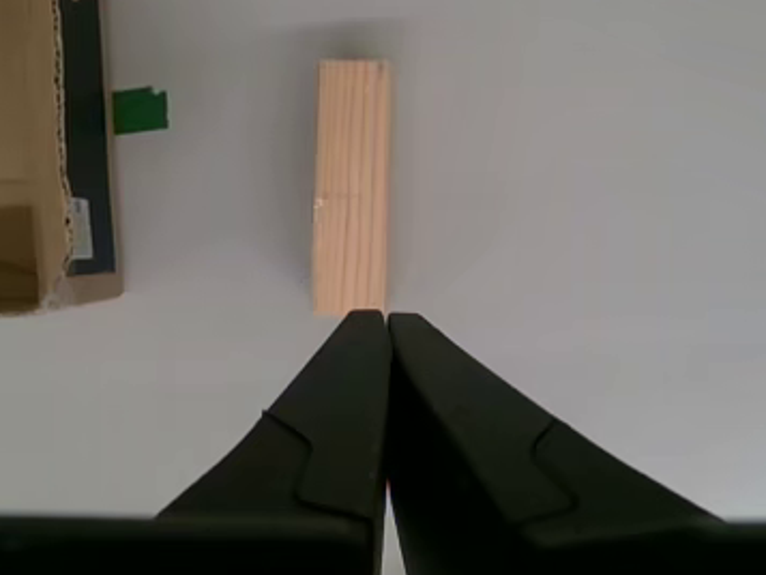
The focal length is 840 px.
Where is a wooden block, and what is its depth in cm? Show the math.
Pixel: (355, 89)
Edges: (316, 186), (387, 188)
Size in pixels = sqrt((387 - 316)**2 + (188 - 186)**2) = 71 px
Real size ~ 3.4 cm
Depth = focal length * real size / size in pixels = 840 * 3.4 / 71 = 40.2 cm
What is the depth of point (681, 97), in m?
0.44
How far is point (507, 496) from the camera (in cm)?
6.1
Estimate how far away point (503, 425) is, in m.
0.07
